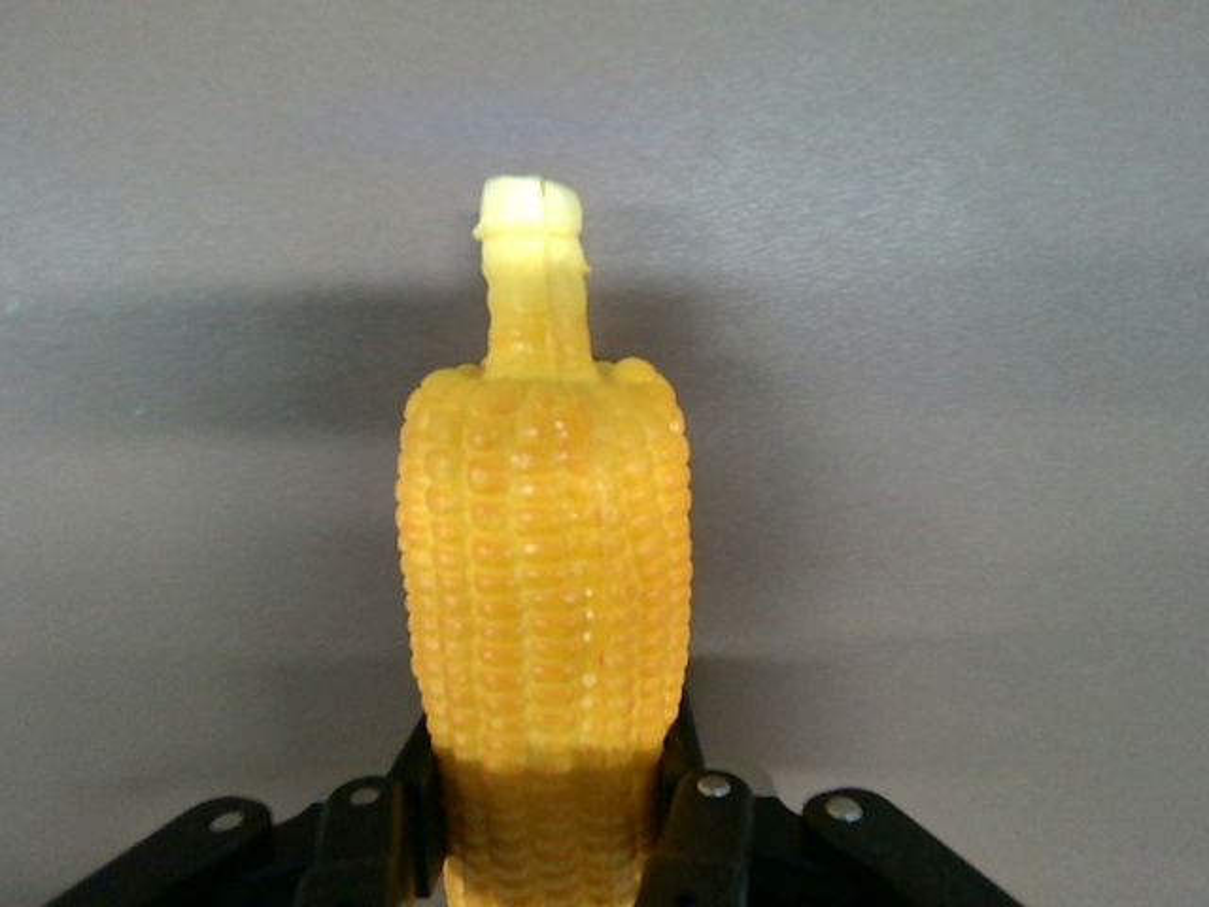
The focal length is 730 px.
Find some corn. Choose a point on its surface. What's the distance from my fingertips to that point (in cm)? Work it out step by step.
Where the fingertips would meet: at (560, 722), depth ≈ 16.4 cm
Corn: at (543, 490), depth ≈ 11.0 cm
Ahead = object depth - fingertip depth = 11.0 - 16.4 = -5.4 cm
Right of the fingertips ≈ 0.1 cm
Down from the fingertips ≈ -5.5 cm
Straight-line distance = √(ahead² + right² + down²) = √((-5.4)² + 0.1² + (-5.5)²) = 7.7 cm
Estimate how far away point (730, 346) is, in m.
0.138
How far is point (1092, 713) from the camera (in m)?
0.152
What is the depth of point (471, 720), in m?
0.119
